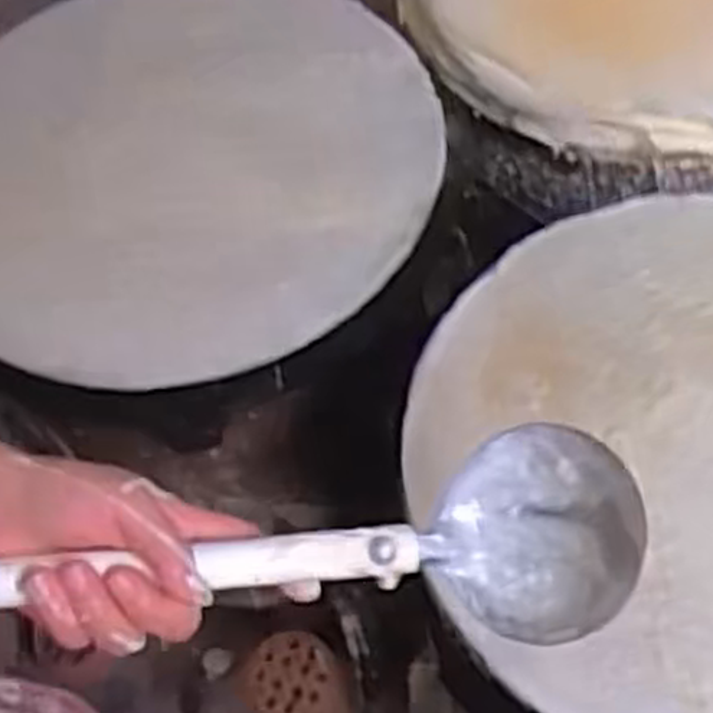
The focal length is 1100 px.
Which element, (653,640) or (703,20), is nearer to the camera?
(653,640)

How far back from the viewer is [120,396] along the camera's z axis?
2.374ft

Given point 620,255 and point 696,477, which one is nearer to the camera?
point 696,477

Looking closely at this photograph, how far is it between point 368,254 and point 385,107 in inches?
5.82

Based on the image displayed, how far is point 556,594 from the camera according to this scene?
49.5 cm

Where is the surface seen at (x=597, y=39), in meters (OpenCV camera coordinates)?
(0.201, -0.264, 0.925)

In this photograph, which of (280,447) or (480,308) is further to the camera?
(280,447)

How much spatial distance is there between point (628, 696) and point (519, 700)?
58mm

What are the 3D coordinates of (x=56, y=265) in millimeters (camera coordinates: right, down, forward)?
(-220, -66, 811)

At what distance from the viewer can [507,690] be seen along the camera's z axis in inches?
23.77

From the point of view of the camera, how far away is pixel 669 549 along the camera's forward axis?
0.622m

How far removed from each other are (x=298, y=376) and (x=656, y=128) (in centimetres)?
34.5

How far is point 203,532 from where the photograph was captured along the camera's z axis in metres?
0.491

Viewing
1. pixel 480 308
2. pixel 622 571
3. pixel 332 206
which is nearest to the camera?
pixel 622 571

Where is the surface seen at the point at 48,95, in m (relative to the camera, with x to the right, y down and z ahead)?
(-0.247, -0.209, 0.889)

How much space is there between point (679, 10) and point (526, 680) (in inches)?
23.56

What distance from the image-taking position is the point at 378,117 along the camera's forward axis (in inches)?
32.73

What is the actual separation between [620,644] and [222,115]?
0.500m

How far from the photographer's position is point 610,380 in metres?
0.689

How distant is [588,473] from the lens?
1.642 ft

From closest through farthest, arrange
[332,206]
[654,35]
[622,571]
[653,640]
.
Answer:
[622,571] < [653,640] < [332,206] < [654,35]

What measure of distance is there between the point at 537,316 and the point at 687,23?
1.215 feet

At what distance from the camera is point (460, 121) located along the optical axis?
0.929m
